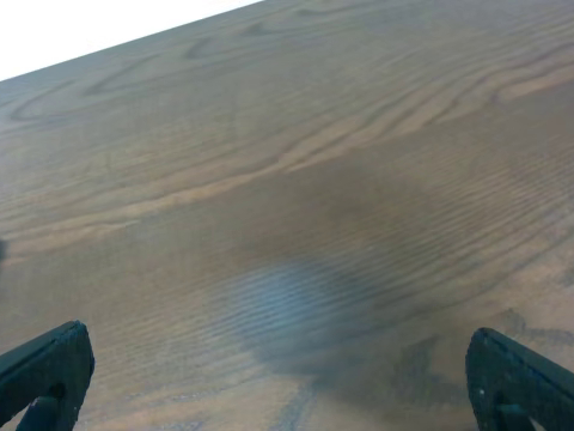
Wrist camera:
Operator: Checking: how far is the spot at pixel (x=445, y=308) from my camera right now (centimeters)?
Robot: 26.5 cm.
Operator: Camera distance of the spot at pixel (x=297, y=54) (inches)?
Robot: 18.5 in.
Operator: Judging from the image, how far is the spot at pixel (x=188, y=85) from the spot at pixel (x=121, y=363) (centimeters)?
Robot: 32.6 cm.
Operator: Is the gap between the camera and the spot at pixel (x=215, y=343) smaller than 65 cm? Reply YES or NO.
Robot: YES.
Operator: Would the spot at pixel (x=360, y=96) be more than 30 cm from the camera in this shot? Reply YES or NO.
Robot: YES.
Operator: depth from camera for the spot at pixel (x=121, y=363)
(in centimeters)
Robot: 27.1 cm.
